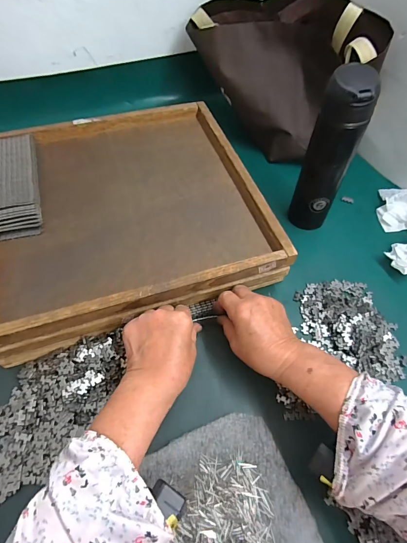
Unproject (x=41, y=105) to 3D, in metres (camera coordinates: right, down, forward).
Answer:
(-0.344, -0.352, 0.690)

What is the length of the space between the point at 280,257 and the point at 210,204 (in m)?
0.152

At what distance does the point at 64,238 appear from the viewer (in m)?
0.450

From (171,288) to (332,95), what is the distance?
12.04 inches

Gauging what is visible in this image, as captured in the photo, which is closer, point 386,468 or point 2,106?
point 386,468

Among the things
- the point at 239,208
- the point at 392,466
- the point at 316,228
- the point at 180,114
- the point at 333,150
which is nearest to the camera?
the point at 392,466

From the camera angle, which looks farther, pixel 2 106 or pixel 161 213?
pixel 2 106

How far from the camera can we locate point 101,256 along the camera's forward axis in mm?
437

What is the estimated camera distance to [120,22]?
634 millimetres

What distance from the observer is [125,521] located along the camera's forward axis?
0.232 meters

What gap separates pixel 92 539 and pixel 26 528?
50 millimetres

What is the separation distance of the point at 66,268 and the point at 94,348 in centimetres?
11.1

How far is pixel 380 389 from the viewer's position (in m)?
0.291

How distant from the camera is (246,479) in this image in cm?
33.0

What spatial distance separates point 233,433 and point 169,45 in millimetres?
742

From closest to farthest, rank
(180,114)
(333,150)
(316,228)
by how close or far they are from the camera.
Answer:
(333,150) < (316,228) < (180,114)

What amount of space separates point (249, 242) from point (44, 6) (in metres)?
0.576

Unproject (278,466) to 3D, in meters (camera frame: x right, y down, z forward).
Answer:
(0.082, 0.212, 0.337)

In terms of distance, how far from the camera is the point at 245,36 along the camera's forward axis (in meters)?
0.570

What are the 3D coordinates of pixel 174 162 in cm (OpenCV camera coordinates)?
(-5.1, -19.1, 56.0)

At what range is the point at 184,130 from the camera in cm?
61.6

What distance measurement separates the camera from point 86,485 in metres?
0.241
